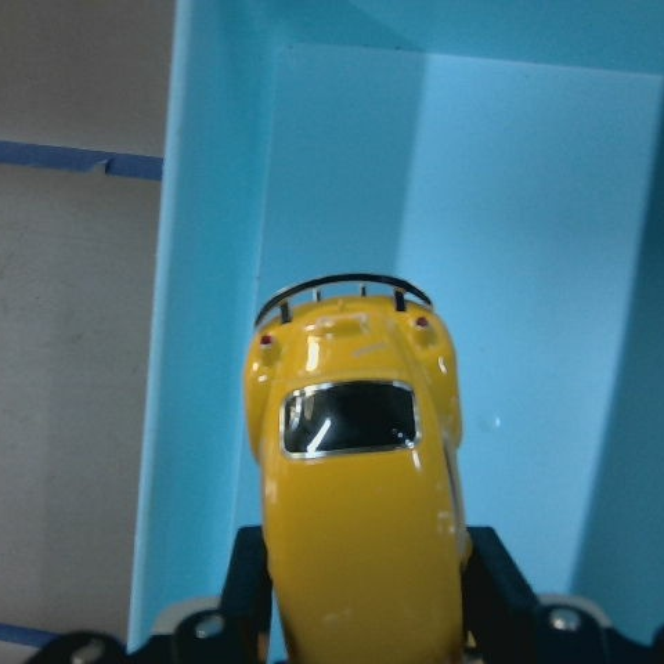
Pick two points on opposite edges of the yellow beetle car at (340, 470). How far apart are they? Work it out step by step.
True span ≈ 3.9 cm
Edges: (262, 475), (455, 465)
Span in pixels = √((455 - 262)² + (475 - 465)²) = 193 px
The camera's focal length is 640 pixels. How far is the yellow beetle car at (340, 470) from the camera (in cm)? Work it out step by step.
Distance from the camera = focal length × true span / span in pixels = 640 × 3.9 / 193 = 12.9 cm
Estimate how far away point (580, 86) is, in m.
0.260
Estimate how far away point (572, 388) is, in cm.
27.9
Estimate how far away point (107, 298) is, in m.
0.297
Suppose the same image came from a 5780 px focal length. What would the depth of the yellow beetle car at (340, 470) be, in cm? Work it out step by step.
Distance from the camera = focal length × true span / span in pixels = 5780 × 3.9 / 193 = 116.8 cm
